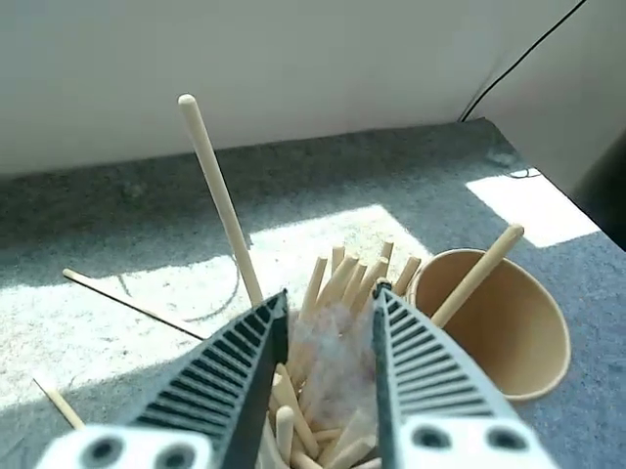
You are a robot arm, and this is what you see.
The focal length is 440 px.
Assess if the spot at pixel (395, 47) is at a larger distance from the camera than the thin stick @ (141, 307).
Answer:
yes
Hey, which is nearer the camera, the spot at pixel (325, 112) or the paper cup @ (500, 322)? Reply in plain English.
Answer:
The paper cup @ (500, 322) is closer to the camera.
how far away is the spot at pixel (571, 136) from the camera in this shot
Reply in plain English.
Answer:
Looks like 0.880 m.
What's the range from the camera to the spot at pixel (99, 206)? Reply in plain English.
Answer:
I'd estimate 0.421 m.
